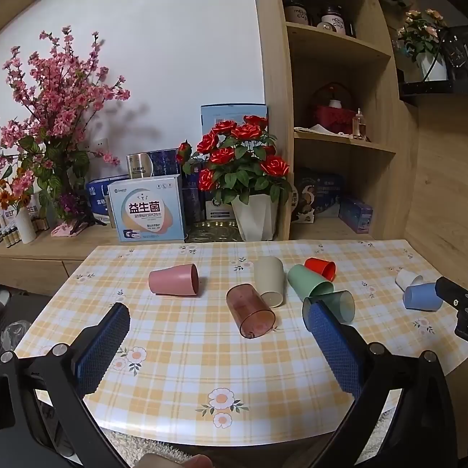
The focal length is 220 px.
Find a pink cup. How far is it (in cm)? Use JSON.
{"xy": [173, 280], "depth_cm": 47.2}
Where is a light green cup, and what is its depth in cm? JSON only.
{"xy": [307, 283], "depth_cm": 42.7}
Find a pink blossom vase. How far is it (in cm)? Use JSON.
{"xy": [50, 119], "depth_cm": 66.7}
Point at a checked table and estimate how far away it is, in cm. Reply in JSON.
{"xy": [183, 378], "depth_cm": 30.9}
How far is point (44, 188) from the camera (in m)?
0.87
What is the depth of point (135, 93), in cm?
83.2
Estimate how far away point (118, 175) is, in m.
1.01
